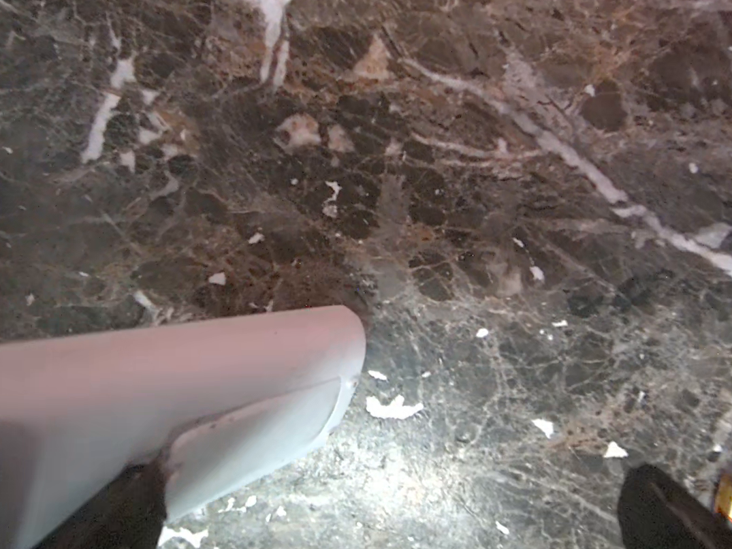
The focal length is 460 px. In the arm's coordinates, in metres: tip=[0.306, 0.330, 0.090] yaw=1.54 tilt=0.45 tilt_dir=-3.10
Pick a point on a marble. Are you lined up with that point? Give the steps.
Marble: at (592, 86)
Spot straight below the gripper: (390, 367)
Gap right in the picture: about 0.073 m
Gap up in the picture: about 0.097 m
Picture right, in the arm's axes = (cos(yaw), sin(yaw)) = (cos(1.54), sin(1.54)) = (0.031, 1.000)
Picture up, in the arm's axes = (-sin(yaw), cos(yaw)) = (-1.000, 0.031)
Move = gap right * picture right + gap up * picture up = 0.073 * (0.031, 1.000) + 0.097 * (-1.000, 0.031) = (-0.095, 0.076) m
New position = tip + move = (0.306, 0.330) + (-0.095, 0.076) = (0.211, 0.406) m
Distance to move = sqrt((-0.095)^2 + 0.076^2) = 0.122 m
Lined up (within 0.02 m)? 0.122 >= 0.02, so no
